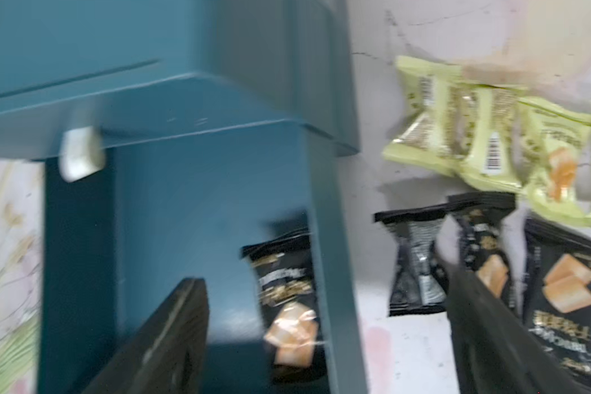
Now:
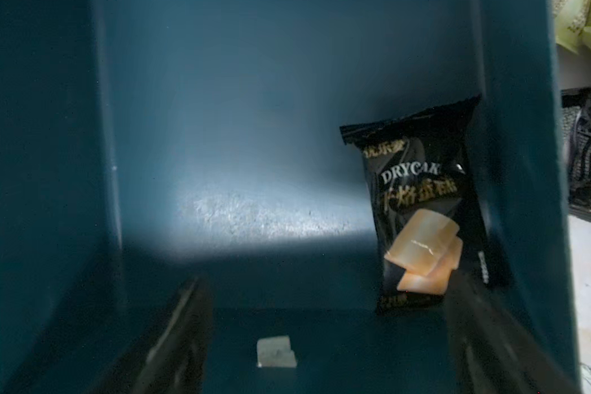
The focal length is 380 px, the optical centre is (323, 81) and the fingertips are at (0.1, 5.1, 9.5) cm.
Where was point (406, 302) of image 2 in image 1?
[284, 374]
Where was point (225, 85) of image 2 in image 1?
[187, 218]
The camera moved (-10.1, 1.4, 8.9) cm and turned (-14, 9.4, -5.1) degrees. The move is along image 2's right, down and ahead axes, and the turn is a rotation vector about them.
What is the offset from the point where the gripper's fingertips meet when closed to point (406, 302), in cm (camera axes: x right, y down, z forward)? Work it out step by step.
In image 1: (284, 374)
Lens distortion: small
With the camera's turn undone = (284, 374) rotated by (14, -9.4, 5.1) degrees = (209, 248)
Disparity in x = 209 - 406 = -197 px
Pixels from centre = 209 - 323 = -114 px
Depth = (focal length * move right - pixels from centre * move ahead) / disparity = (380 * (-10.1) - (-114) * 8.9) / (-197) = (-3838 - (-1014.6)) / (-197) = -2823.4 / (-197) = 14.3 cm
Right of the camera ~ 3.2 cm
Down from the camera ~ 7.7 cm
From the fingertips = (right, down, depth) - fingertips = (3.2, 7.7, 14.3) - (0.1, 5.1, 9.5) = (3.1, 2.6, 4.8) cm
Between the fingers? no
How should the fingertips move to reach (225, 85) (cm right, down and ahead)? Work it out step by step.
In image 1: (187, 218)
Lens distortion: small
With the camera's turn undone = (187, 218) rotated by (14, -9.4, 5.1) degrees = (113, 111)
Disparity in x = 113 - 225 = -112 px
Pixels from centre = 113 - 323 = -210 px
Depth = (focal length * move right - pixels from centre * move ahead) / disparity = (380 * (-10.1) - (-210) * 8.9) / (-112) = (-3838 - (-1869)) / (-112) = -1969 / (-112) = 17.6 cm
Right of the camera = (x - centre x) * depth / focal length = (225 - 323) * 17.6 / 380 = -4.5 cm
Down from the camera = (y - centre y) * depth / focal length = (85 - 81) * 17.6 / 380 = 0.2 cm
From the fingertips = (right, down, depth) - fingertips = (-4.5, 0.2, 17.6) - (0.1, 5.1, 9.5) = (-4.6, -4.9, 8.1) cm
Between the fingers? no
